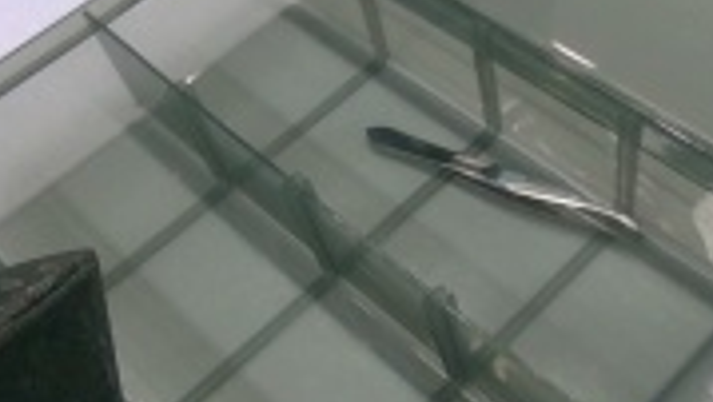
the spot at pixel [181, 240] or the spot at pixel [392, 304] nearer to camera The spot at pixel [392, 304]
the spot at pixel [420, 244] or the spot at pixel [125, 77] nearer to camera The spot at pixel [420, 244]
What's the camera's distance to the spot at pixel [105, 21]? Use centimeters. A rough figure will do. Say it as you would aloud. Twenty-six centimetres
